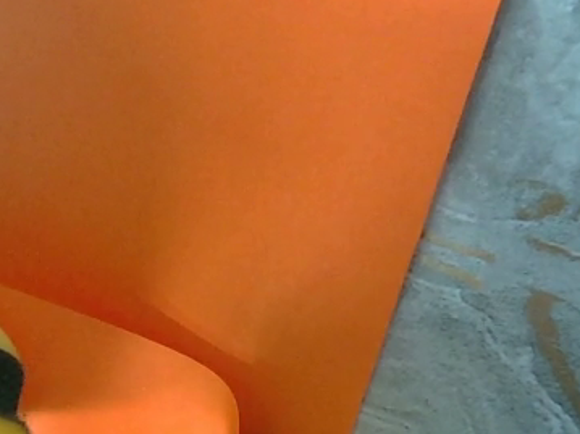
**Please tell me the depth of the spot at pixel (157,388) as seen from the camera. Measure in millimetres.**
Looking through the camera, the spot at pixel (157,388) is about 95 mm away.

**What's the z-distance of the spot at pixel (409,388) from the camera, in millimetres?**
The camera's distance to the spot at pixel (409,388) comes out to 85 mm.

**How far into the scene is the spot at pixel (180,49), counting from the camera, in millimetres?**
The camera is separated from the spot at pixel (180,49) by 92 mm.

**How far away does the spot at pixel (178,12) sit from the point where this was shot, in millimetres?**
Relative to the camera, the spot at pixel (178,12) sits at a depth of 92 mm.

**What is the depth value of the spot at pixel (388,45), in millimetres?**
The depth of the spot at pixel (388,45) is 83 mm.

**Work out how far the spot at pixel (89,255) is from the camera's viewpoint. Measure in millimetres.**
The estimated depth of the spot at pixel (89,255) from the camera is 100 mm.

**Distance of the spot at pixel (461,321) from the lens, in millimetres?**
The camera sees the spot at pixel (461,321) at a depth of 83 mm.

